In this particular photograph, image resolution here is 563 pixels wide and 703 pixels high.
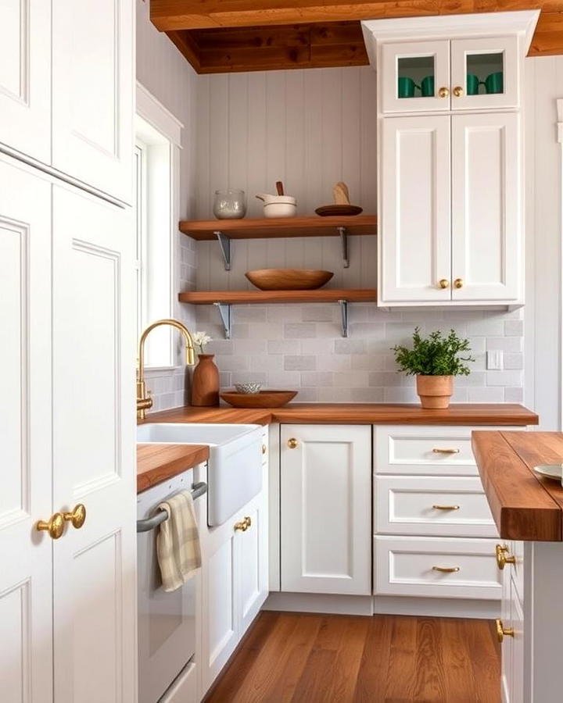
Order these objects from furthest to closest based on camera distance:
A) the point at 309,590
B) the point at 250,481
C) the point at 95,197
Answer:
the point at 309,590 > the point at 250,481 > the point at 95,197

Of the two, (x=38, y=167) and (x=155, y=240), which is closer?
(x=38, y=167)

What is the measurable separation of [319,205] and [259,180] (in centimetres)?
35

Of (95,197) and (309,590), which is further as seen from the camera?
(309,590)

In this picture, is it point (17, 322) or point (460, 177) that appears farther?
point (460, 177)

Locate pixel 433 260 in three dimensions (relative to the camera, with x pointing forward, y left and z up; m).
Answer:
(3.68, -0.69, 0.41)

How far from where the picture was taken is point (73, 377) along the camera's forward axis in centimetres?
147

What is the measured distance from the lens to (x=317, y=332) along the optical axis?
4.19m

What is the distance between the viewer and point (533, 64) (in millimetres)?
4031

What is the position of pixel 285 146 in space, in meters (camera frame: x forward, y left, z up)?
(4.25, -0.02, 1.07)

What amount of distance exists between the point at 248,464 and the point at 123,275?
1.38m

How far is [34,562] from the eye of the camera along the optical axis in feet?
4.30

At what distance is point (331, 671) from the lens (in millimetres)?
2955

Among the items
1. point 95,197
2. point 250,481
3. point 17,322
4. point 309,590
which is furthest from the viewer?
point 309,590

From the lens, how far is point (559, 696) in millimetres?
1342

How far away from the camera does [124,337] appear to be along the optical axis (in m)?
1.71

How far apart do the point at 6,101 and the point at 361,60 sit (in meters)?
3.23

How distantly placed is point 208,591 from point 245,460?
0.52 metres

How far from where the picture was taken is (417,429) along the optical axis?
3484mm

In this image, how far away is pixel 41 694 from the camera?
135 centimetres

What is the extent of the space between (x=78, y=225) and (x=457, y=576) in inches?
101

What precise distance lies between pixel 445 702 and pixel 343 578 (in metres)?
0.90

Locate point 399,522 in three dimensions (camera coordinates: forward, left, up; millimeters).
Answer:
(3492, -506, -734)
